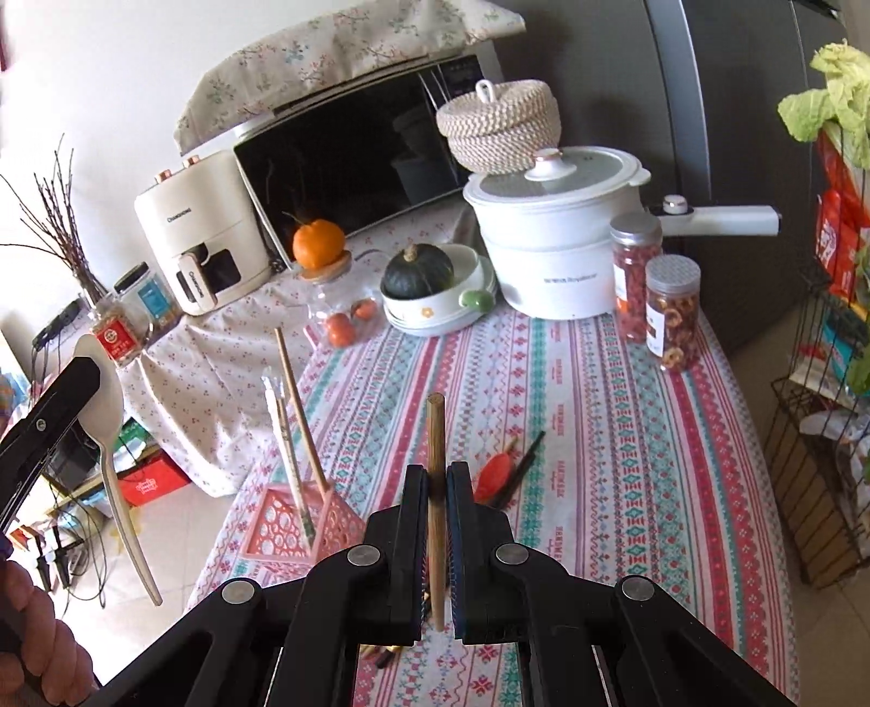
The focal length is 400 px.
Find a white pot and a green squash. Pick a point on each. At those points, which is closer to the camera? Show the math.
White pot: at (554, 239), depth ≈ 43.3 cm
Green squash: at (429, 282), depth ≈ 55.3 cm
Depths: 43.3 < 55.3
Closer to the camera: white pot
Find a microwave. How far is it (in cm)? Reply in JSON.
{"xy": [347, 164], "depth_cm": 62.6}
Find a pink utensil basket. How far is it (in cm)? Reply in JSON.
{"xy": [294, 521], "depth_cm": 33.5}
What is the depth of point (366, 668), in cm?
27.1
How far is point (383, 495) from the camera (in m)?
0.414
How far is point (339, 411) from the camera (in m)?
0.534
